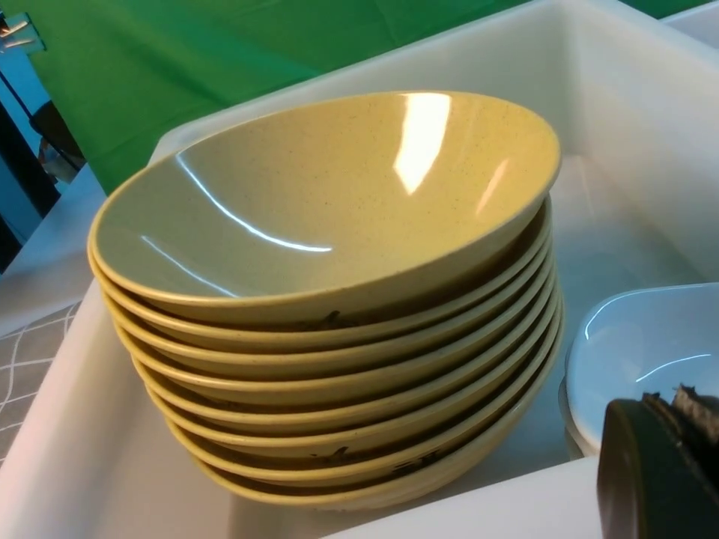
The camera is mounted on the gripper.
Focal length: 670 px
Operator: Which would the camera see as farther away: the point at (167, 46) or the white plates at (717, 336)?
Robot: the point at (167, 46)
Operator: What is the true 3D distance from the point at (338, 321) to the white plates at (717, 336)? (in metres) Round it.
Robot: 0.19 m
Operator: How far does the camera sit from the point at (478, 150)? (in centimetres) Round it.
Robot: 38 cm
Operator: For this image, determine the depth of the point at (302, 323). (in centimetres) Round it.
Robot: 25 cm
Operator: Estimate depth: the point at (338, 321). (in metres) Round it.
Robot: 0.25 m
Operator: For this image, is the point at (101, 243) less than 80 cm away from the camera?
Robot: yep
